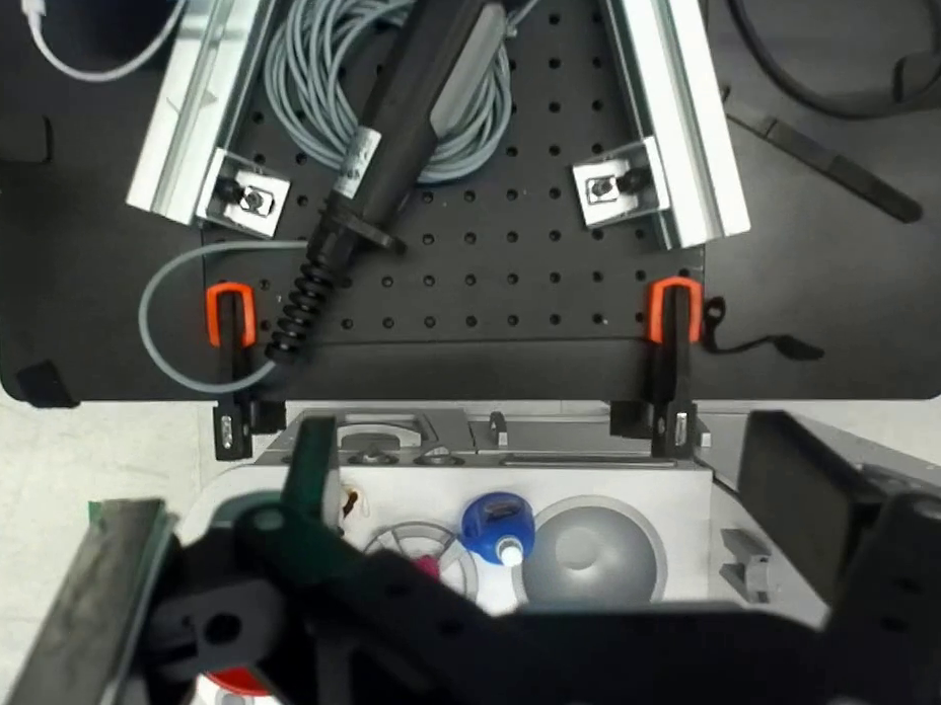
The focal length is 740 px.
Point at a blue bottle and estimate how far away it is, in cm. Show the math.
Pixel: (497, 535)
Opposite edges: (463, 523), (534, 533)
Apparent size = √((534 − 463)² + (533 − 523)²) = 72 px
Real size ≈ 7.8 cm
Distance from the camera = focal length × real size / apparent size = 740 × 7.8 / 72 = 80.2 cm
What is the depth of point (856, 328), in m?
0.472
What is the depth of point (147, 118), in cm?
46.8
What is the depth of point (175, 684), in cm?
11.0
